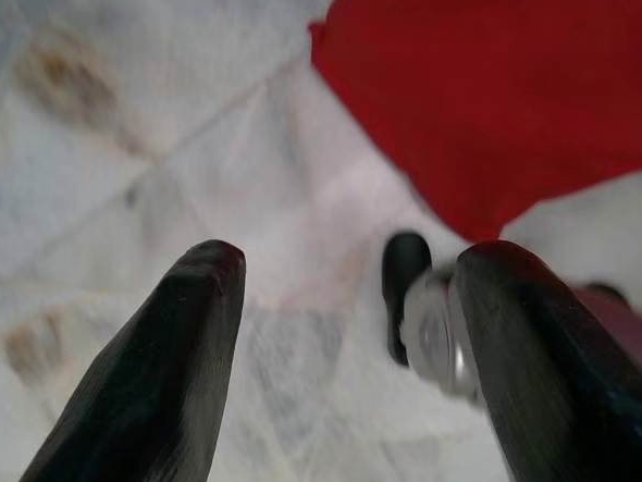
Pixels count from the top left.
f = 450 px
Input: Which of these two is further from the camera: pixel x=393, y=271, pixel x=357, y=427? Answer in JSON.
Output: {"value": "pixel x=357, y=427"}
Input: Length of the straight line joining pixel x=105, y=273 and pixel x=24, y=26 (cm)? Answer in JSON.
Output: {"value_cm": 38.0}
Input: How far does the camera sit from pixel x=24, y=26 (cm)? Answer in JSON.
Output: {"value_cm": 63.5}
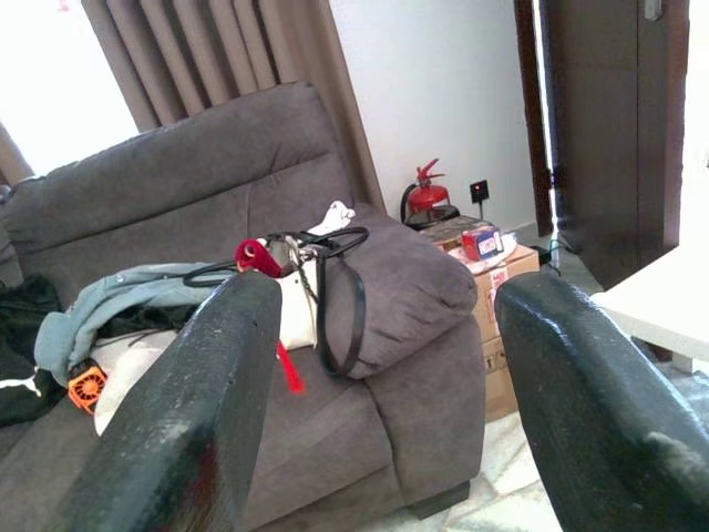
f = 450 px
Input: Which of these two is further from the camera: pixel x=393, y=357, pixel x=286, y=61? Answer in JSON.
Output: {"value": "pixel x=286, y=61"}
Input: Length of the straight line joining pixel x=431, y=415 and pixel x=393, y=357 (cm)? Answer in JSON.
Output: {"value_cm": 18.0}
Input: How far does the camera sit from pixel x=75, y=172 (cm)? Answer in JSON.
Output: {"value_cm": 115.8}
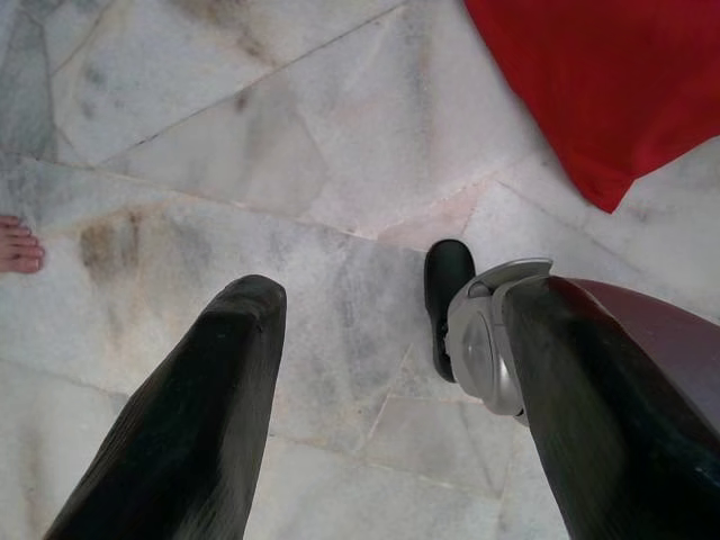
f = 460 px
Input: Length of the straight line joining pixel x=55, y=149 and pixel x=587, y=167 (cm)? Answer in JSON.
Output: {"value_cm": 73.9}
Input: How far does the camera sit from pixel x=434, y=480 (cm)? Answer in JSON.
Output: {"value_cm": 64.8}
